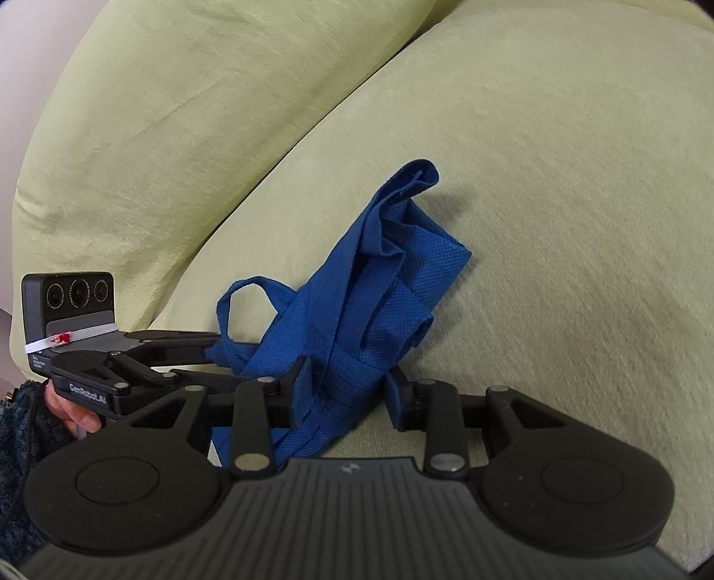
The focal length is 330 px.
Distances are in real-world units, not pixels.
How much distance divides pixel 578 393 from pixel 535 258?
5.7 cm

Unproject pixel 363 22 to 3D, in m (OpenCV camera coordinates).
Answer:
(0.011, -0.371, 0.340)

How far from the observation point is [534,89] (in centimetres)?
15.6

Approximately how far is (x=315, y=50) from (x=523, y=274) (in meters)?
0.422

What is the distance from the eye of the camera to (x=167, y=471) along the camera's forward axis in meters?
0.050

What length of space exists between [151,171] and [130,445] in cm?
55.1

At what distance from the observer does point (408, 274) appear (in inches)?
5.24

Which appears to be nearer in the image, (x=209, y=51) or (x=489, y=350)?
(x=489, y=350)

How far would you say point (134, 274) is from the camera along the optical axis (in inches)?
23.98

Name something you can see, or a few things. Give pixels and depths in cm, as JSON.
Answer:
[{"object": "pale green upholstered sofa cushion", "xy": [558, 188], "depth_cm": 12.3}, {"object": "blue woven fabric shopping bag", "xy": [379, 285], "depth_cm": 12.6}]

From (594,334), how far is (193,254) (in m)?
0.679

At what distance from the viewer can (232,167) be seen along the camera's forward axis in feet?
1.586

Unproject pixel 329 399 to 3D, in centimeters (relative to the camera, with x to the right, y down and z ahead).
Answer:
(-1.0, 4.3, 13.0)

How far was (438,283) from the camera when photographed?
0.428 ft

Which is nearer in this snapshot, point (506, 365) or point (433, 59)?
point (506, 365)

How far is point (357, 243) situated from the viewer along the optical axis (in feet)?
0.423

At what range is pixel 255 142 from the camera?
18.00 inches

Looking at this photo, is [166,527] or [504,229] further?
[504,229]
